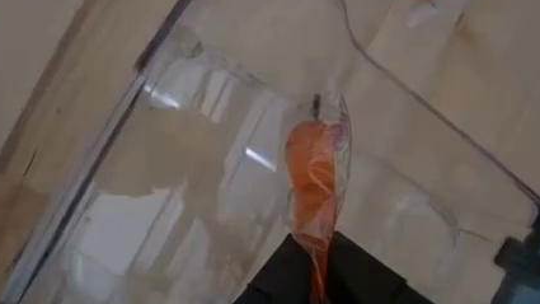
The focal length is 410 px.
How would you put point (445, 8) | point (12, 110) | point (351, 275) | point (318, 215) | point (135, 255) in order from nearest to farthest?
point (351, 275), point (318, 215), point (12, 110), point (135, 255), point (445, 8)

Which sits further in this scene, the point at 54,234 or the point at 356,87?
the point at 356,87

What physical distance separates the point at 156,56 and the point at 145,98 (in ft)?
0.069

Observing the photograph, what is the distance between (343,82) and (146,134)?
4.48 inches

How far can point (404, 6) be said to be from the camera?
250 mm

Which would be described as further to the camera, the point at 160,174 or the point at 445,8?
the point at 445,8

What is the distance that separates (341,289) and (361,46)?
0.191 meters

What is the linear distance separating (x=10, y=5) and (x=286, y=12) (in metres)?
0.128

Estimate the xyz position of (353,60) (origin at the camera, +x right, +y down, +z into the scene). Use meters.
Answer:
(0.048, -0.052, 0.241)

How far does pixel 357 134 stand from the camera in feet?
0.817

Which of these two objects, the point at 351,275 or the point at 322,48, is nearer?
the point at 351,275

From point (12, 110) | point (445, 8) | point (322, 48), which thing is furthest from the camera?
point (445, 8)

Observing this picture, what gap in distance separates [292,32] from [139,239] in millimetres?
136

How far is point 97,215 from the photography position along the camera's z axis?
0.659ft

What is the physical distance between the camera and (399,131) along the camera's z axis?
26.0 centimetres

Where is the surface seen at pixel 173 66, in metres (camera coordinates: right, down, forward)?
(-0.048, -0.042, 0.206)

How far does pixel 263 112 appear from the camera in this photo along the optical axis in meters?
0.224

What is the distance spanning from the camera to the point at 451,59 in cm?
26.7

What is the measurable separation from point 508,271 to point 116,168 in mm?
293

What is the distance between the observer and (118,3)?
196 millimetres

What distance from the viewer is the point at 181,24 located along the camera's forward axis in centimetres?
20.6

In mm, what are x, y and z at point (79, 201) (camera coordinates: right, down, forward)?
(-93, 24, 198)

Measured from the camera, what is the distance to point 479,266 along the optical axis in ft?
0.985
